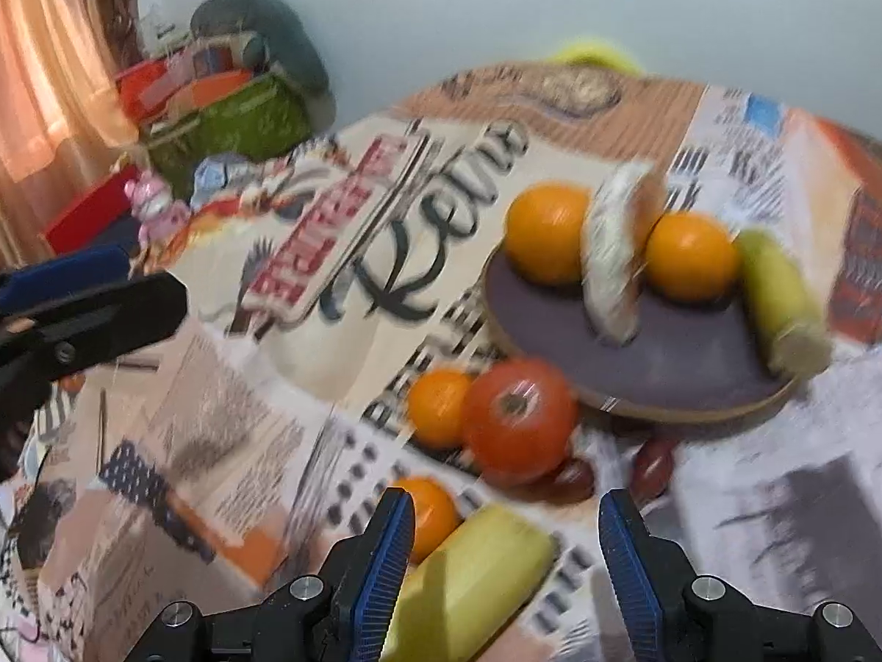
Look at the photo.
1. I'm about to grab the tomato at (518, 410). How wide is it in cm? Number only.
4.6
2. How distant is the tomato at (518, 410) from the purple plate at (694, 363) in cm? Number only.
11.6
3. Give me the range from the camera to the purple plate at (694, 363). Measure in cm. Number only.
23.0
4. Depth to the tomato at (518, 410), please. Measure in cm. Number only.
16.9
